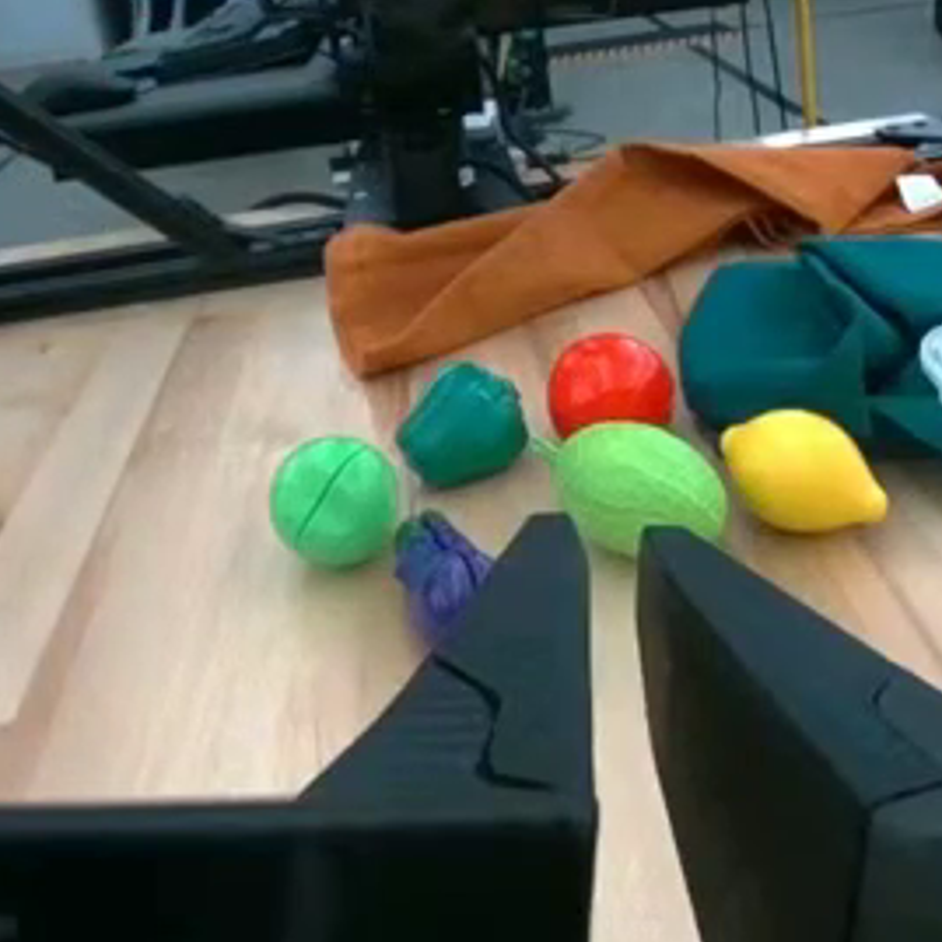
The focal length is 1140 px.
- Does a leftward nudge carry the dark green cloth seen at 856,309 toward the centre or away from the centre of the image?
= toward the centre
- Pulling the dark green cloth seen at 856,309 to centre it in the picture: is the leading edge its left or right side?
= left
